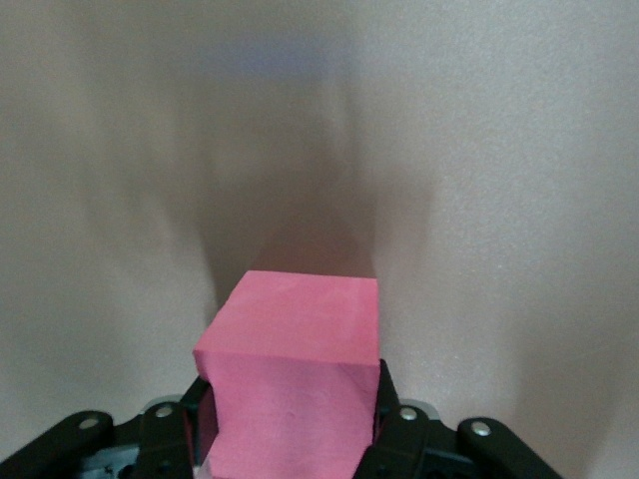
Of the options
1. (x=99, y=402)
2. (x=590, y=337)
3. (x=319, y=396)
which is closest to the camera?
(x=319, y=396)

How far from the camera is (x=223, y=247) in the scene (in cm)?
17.2

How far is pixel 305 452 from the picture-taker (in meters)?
0.13

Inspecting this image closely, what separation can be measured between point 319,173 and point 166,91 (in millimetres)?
68

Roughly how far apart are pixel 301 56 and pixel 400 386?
0.15 metres

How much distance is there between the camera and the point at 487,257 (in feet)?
0.52

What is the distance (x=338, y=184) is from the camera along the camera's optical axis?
0.15 metres

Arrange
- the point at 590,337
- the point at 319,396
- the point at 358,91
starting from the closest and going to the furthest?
the point at 319,396
the point at 358,91
the point at 590,337

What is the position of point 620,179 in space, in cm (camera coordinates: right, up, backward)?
(11.0, 2.4, -14.2)

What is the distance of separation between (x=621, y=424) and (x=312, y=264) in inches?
6.34

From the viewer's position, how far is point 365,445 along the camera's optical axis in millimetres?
126

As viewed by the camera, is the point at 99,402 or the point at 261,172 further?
the point at 99,402

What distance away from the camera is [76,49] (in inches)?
5.92

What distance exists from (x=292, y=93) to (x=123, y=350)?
0.15m

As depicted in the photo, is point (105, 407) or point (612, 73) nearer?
point (612, 73)

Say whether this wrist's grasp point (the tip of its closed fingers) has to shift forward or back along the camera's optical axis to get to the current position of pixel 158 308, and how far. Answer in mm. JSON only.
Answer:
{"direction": "forward", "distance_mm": 23}

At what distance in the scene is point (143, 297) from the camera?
0.612 feet

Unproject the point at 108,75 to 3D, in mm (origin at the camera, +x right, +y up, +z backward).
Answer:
(-85, 67, -152)

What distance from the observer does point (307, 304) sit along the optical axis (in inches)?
5.71

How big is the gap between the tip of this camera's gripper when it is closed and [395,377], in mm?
50

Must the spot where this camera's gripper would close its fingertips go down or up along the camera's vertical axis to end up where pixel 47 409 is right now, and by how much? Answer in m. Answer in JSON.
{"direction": "down", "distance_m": 0.034}

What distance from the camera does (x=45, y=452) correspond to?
9.4 centimetres

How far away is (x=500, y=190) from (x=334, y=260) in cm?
7.2

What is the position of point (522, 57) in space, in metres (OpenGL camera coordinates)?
(0.069, 0.064, -0.132)

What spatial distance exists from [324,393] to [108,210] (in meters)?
0.13

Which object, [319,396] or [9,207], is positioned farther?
[9,207]

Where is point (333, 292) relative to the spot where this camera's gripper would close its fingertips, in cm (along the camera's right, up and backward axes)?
(1.5, 4.3, 1.1)
